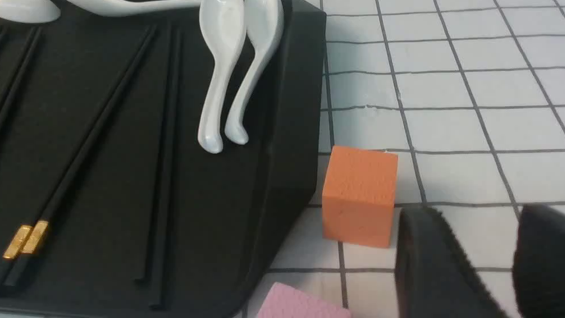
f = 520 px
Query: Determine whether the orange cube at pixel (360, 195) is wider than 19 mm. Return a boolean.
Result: True
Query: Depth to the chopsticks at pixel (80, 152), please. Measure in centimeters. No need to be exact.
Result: Around 35 cm.
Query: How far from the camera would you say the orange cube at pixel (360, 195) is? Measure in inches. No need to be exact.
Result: Around 10 in.
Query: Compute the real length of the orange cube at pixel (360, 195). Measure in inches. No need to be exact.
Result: Around 2 in.
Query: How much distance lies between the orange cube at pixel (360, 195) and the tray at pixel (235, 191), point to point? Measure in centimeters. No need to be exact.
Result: Around 9 cm.
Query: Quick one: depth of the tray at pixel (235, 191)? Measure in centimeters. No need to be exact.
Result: Around 31 cm.
